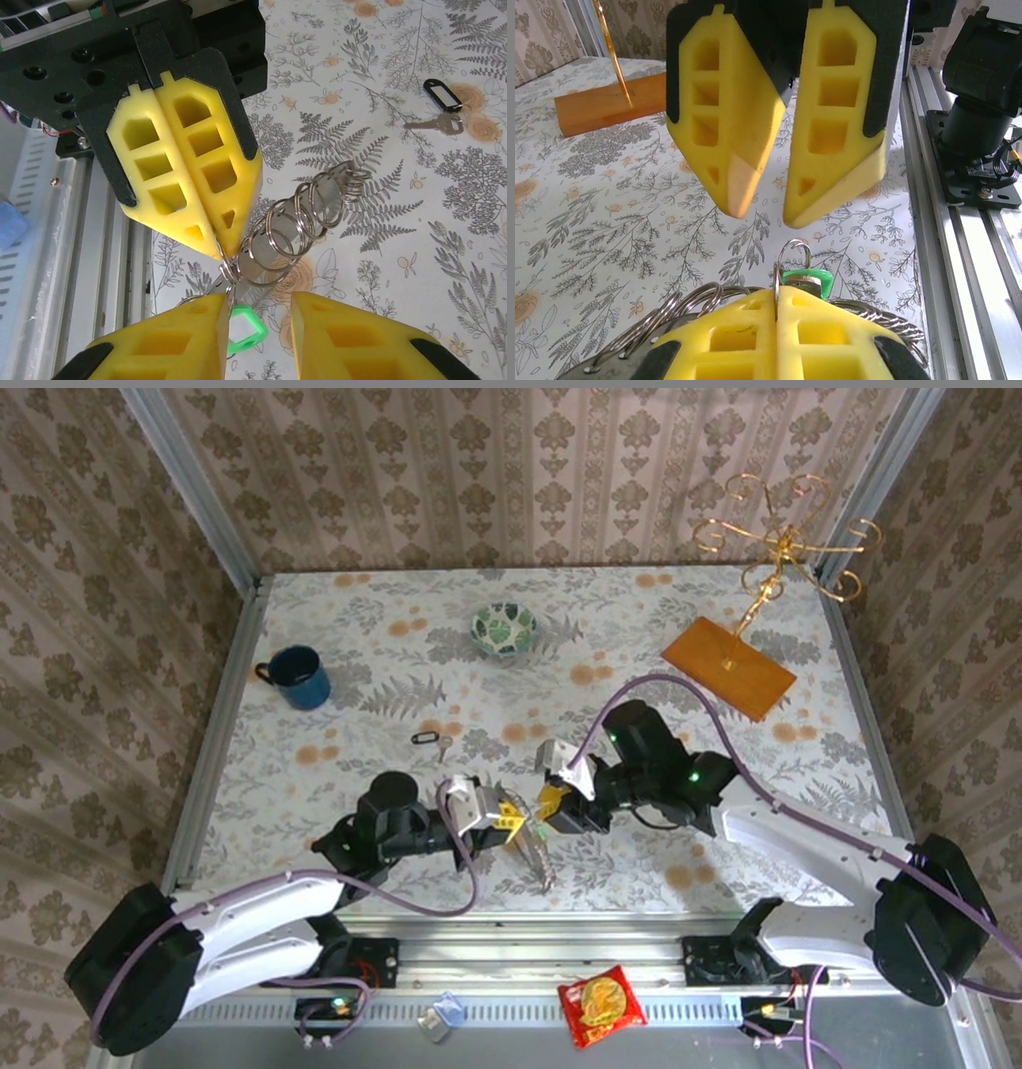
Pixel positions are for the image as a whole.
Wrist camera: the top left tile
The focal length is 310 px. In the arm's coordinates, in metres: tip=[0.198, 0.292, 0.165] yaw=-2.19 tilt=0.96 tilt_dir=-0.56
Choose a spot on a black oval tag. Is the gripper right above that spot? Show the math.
Black oval tag: at (440, 93)
Where the gripper would land: (277, 341)
Gap right in the image ≈ 0.177 m
Gap up in the image ≈ 0.220 m
Image right, in the arm's axes = (cos(yaw), sin(yaw)) = (cos(-2.19), sin(-2.19)) = (-0.580, -0.814)
Image up, in the arm's axes = (-sin(yaw), cos(yaw)) = (0.814, -0.580)
Move = gap right · image right + gap up · image up = 0.177 · (-0.580, -0.814) + 0.220 · (0.814, -0.580) = (0.076, -0.272) m
Target = tip + move = (0.198, 0.292) + (0.076, -0.272) = (0.274, 0.020) m
Length of the move = √(0.076² + (-0.272)²) = 0.282 m
Lined up (within 0.02 m)? 0.282 ≥ 0.02, so no
